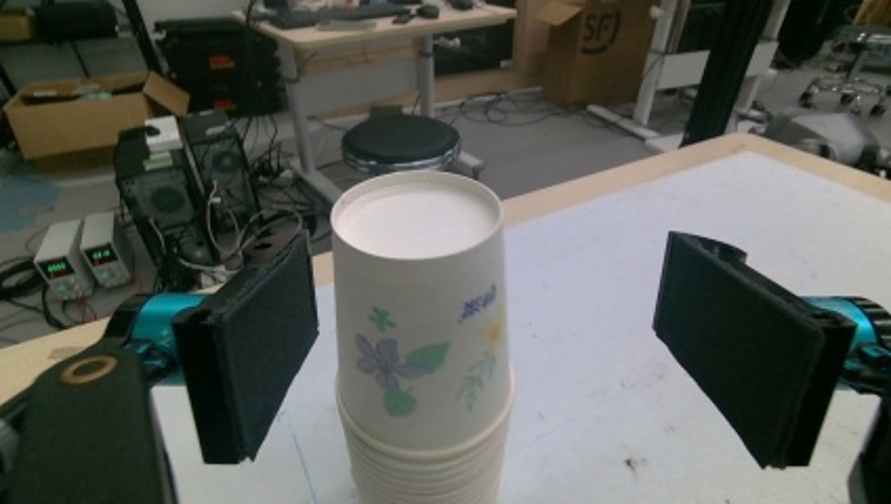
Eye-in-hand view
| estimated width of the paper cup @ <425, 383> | 5.3 cm |
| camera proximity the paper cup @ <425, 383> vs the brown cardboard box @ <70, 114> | the paper cup |
